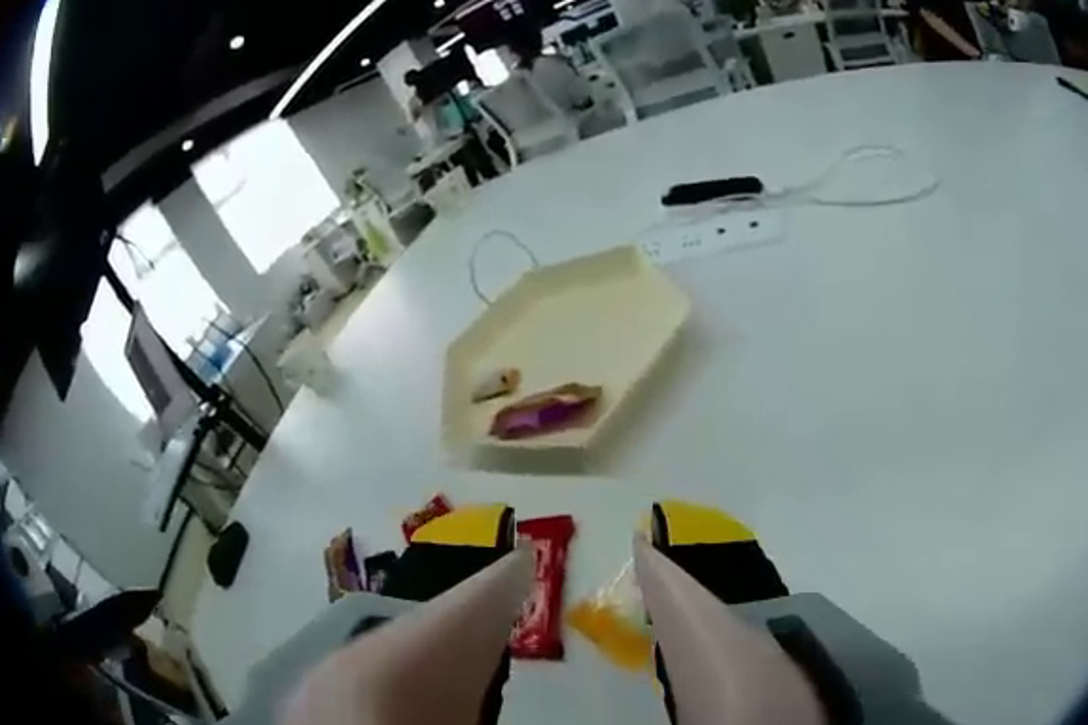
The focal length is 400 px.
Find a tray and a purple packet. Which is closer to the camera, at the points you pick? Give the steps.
Tray: pixel (606, 296), depth ~ 34.6 cm
Purple packet: pixel (540, 411), depth ~ 25.2 cm
Depths: 25.2 < 34.6
Closer to the camera: purple packet
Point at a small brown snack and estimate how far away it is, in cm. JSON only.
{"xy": [498, 385], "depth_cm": 31.1}
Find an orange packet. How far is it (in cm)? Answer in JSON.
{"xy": [610, 623], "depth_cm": 14.5}
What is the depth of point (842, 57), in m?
1.728
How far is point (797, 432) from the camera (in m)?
0.186
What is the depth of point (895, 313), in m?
0.202
